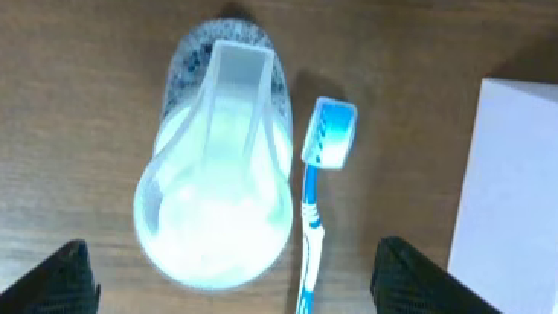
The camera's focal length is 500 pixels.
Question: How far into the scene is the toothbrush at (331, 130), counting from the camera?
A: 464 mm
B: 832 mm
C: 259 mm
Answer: C

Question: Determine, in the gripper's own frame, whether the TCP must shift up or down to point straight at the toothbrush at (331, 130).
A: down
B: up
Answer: A

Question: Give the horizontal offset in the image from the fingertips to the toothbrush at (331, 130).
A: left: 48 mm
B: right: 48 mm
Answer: B

